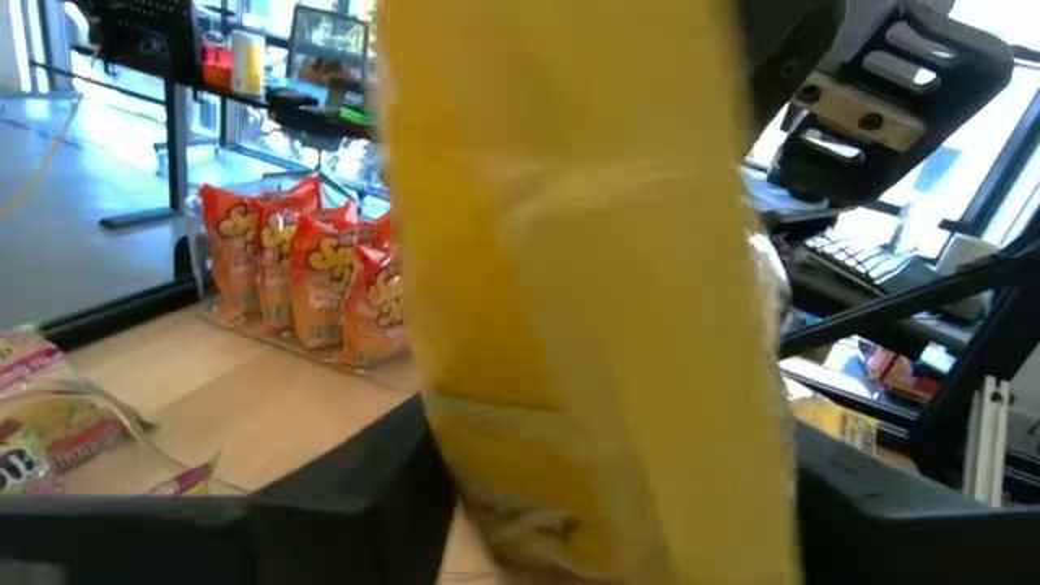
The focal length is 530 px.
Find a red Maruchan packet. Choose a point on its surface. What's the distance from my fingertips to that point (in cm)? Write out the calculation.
Where the fingertips would meet: pixel (573, 390), depth ≈ 11.0 cm
Red Maruchan packet: pixel (322, 254), depth ≈ 44.4 cm
Forward = object depth - fingertip depth = 44.4 - 11.0 = 33.4 cm
Right of the fingertips ≈ -18.2 cm
Down from the fingertips ≈ -5.6 cm
Distance = sqrt(forward^2 + right^2 + down^2) = sqrt(33.4^2 + (-18.2)^2 + (-5.6)^2) = 38.4 cm
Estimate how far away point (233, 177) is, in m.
3.382
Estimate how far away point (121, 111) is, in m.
3.556
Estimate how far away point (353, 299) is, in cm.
43.4
